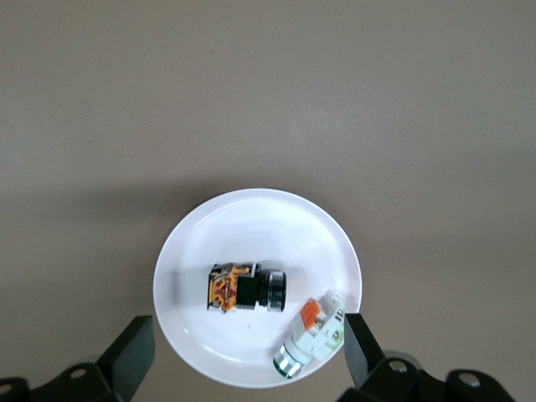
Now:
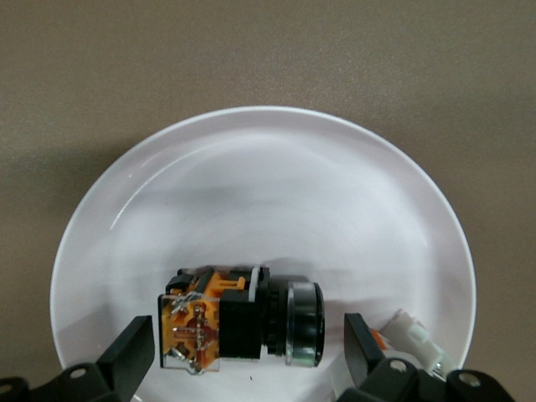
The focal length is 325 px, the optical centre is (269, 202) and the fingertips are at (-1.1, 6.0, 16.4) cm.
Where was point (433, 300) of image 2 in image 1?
[344, 284]
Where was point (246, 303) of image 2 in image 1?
[250, 278]
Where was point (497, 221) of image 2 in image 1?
[377, 245]
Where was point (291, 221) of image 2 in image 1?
[272, 240]
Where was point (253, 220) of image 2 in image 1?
[254, 239]
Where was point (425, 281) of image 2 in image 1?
[340, 274]
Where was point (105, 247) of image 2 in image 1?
[179, 251]
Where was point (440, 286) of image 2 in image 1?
[348, 276]
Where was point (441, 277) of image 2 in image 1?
[348, 272]
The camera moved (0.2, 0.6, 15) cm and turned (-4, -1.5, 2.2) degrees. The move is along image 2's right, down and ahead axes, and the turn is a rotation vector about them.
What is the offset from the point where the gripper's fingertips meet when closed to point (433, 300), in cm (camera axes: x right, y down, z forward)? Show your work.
In image 1: (344, 284)
Lens distortion: small
With the camera's turn undone = (344, 284) rotated by (4, 1.5, -2.2) degrees = (354, 258)
Parallax in x = 354 - 433 = -79 px
Pixels from centre = 354 - 269 = 85 px
Depth = (focal length * move right - pixels from centre * move ahead) / parallax = (325 * 0.2 - 85 * 15) / (-79) = (65 - 1275) / (-79) = -1210 / (-79) = 15.3 cm
Right of the camera = (x - centre x) * depth / focal length = (433 - 269) * 15.3 / 325 = 7.7 cm
Down from the camera = (y - centre y) * depth / focal length = (300 - 202) * 15.3 / 325 = 4.6 cm
Offset = (right, down, depth) - fingertips = (7.7, 4.6, 15.3) - (-1.1, 6.0, 16.4) = (8.8, -1.4, -1.1) cm
If I closed now, would that point be between the fingertips? no
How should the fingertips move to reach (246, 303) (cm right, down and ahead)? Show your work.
In image 1: (250, 278)
Lens distortion: small
With the camera's turn undone = (250, 278) rotated by (4, 1.5, -2.2) degrees = (261, 255)
Parallax in y = 255 - 303 = -48 px
Pixels from centre = 255 - 202 = 53 px
Depth = (focal length * move down - pixels from centre * move ahead) / parallax = (325 * 0.6 - 53 * 15) / (-48) = (195 - 795) / (-48) = -600 / (-48) = 12.5 cm
Right of the camera = (x - centre x) * depth / focal length = (246 - 269) * 12.5 / 325 = -0.9 cm
Down from the camera = (y - centre y) * depth / focal length = (303 - 202) * 12.5 / 325 = 3.9 cm
Offset = (right, down, depth) - fingertips = (-0.9, 3.9, 12.5) - (-1.1, 6.0, 16.4) = (0.2, -2.1, -3.9) cm
If I closed now, would that point be between the fingertips? no
